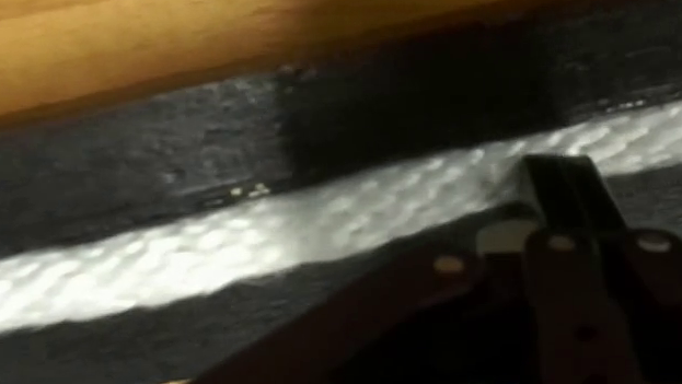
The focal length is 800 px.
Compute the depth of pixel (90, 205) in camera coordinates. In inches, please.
7.0 inches
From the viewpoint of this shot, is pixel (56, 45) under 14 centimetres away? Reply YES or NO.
NO
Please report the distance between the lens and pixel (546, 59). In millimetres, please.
163 millimetres
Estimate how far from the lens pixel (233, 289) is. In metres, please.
0.186 metres
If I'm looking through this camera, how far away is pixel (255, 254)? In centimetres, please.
18.3 centimetres
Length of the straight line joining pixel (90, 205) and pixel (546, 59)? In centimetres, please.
10.1 centimetres
